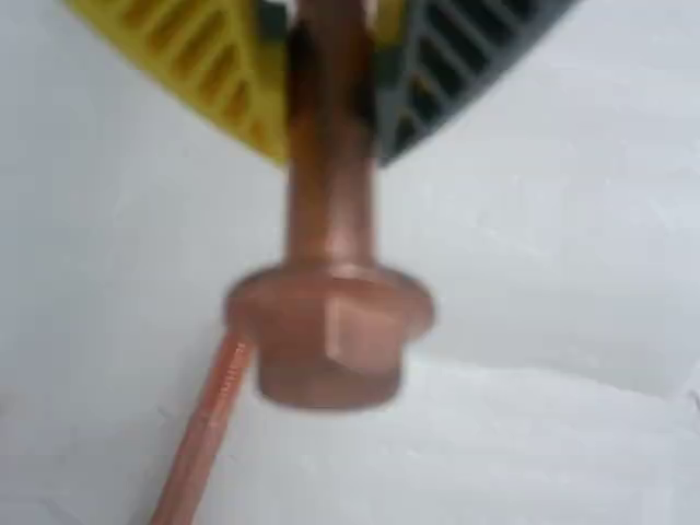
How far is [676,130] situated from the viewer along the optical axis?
10.62 inches

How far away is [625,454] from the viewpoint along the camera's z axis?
246 millimetres

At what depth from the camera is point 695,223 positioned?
0.26 meters

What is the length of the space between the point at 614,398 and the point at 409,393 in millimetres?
101

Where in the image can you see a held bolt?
(329, 329)

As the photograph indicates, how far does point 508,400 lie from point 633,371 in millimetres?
64

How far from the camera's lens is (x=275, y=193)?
281 millimetres

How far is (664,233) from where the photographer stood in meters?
0.26

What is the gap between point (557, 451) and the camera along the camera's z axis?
0.816 feet

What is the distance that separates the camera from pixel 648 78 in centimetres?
27.5

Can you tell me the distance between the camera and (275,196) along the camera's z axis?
280 millimetres

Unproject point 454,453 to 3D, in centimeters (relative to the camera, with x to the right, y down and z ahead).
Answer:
(5.9, 10.0, 25.2)

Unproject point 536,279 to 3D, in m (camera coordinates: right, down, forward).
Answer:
(0.104, 0.012, 0.263)

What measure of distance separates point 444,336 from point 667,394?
0.11m

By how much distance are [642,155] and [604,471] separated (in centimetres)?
16.5
